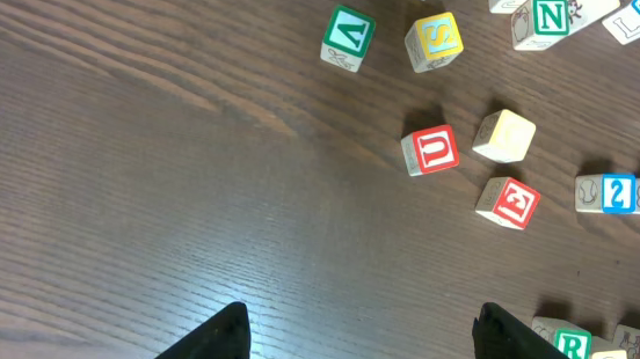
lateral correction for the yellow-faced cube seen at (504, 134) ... right
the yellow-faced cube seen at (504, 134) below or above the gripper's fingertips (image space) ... above
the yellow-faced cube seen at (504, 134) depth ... 27.5 cm
